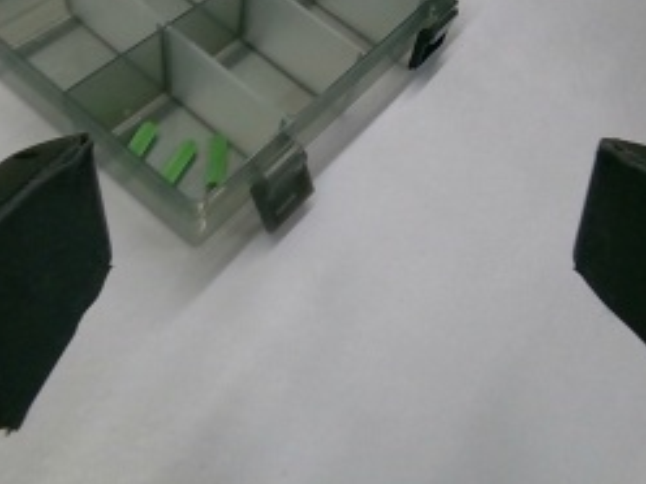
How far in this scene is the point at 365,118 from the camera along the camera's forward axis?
0.264 m

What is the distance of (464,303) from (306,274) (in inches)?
2.61

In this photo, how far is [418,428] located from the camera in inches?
8.17

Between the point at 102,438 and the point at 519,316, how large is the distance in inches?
6.47

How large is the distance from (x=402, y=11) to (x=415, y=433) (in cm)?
18.3

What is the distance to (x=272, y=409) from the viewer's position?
0.200 metres

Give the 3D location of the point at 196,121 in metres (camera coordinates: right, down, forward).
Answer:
(-0.055, -0.053, 0.245)

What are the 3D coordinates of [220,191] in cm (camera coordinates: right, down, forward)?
(-3.4, -1.7, 18.7)

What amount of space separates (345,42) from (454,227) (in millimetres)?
91

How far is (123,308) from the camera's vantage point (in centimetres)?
20.4

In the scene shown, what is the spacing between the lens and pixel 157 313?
0.676ft

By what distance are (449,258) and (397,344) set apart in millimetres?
46

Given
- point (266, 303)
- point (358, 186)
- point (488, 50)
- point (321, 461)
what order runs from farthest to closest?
point (488, 50), point (358, 186), point (266, 303), point (321, 461)

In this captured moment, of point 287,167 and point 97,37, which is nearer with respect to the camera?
point 287,167

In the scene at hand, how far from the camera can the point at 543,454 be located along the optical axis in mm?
213

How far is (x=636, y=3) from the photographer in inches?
13.64

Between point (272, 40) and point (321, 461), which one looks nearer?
point (321, 461)

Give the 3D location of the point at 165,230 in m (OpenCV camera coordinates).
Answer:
(-0.062, -0.005, 0.221)

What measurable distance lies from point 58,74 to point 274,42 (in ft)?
0.316

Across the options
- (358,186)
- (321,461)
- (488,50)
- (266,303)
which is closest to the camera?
(321,461)

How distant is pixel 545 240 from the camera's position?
255mm

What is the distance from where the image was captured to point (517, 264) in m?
0.246

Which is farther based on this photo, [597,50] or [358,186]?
[597,50]
